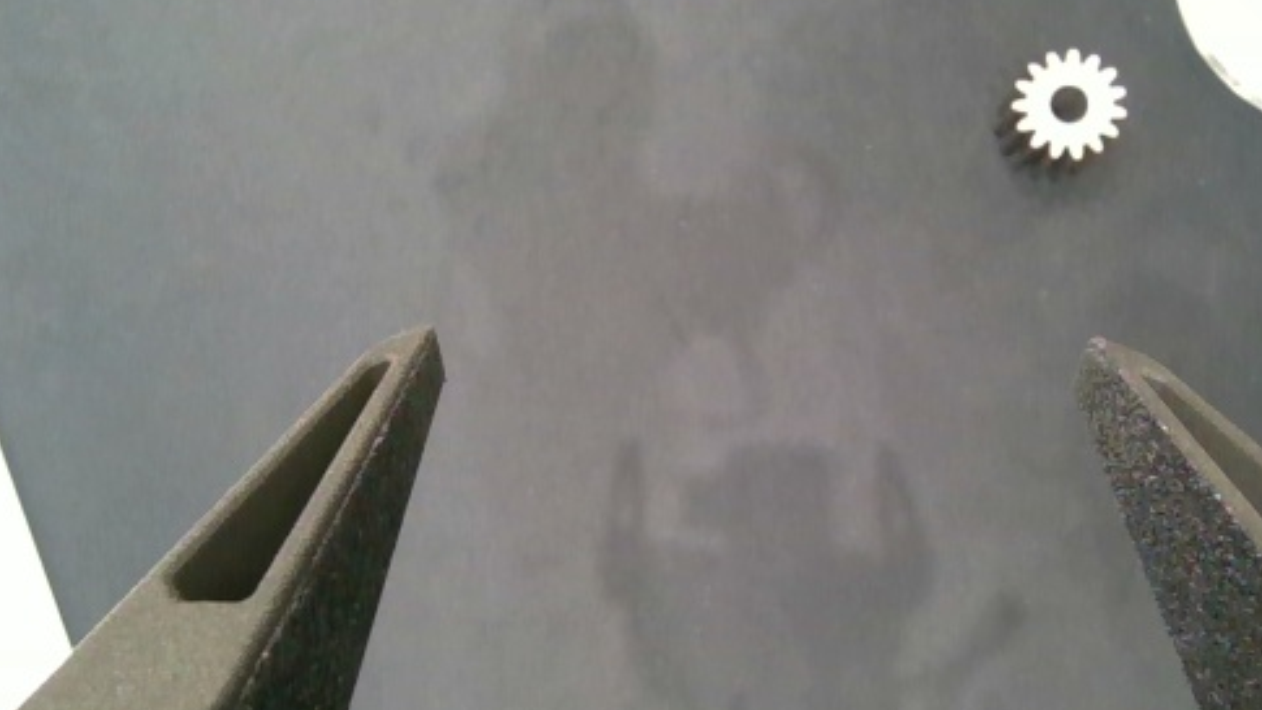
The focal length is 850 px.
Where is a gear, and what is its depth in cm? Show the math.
Pixel: (1068, 110)
Opposite edges: (1052, 162), (1082, 57)
Size in pixels = √((1082 − 1052)² + (162 − 57)²) = 109 px
Real size ≈ 4.2 cm
Distance = focal length × real size ÷ size in pixels = 850 × 4.2 ÷ 109 = 32.8 cm
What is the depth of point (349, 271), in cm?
36.0
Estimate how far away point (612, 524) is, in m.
0.351
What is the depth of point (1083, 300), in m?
0.343
